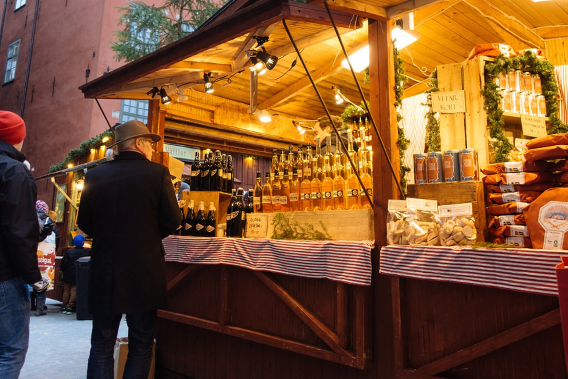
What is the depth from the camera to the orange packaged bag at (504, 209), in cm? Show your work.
Edge pixels: (485, 208), (528, 205)
Actual span across the view ~ 29.5 cm
Apparent span = sqrt((528 - 485)**2 + (208 - 205)**2) = 43 px
Focal length ~ 470 px
Distance from the camera = focal length * actual span / apparent span = 470 * 29.5 / 43 = 322.4 cm
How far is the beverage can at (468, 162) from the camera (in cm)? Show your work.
Edge pixels: (467, 148), (469, 180)
Actual span across the view ~ 23.9 cm
Apparent span = sqrt((469 - 467)**2 + (180 - 148)**2) = 32 px
Distance from the camera = focal length * actual span / apparent span = 470 * 23.9 / 32 = 351.0 cm
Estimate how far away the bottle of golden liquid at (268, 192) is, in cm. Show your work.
Edge pixels: (266, 171), (267, 212)
Actual span across the view ~ 38.7 cm
Apparent span = sqrt((267 - 266)**2 + (212 - 171)**2) = 41 px
Distance from the camera = focal length * actual span / apparent span = 470 * 38.7 / 41 = 443.6 cm
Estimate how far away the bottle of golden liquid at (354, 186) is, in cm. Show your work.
Edge pixels: (351, 167), (354, 209)
Actual span across the view ~ 34.9 cm
Apparent span = sqrt((354 - 351)**2 + (209 - 167)**2) = 42 px
Distance from the camera = focal length * actual span / apparent span = 470 * 34.9 / 42 = 390.5 cm
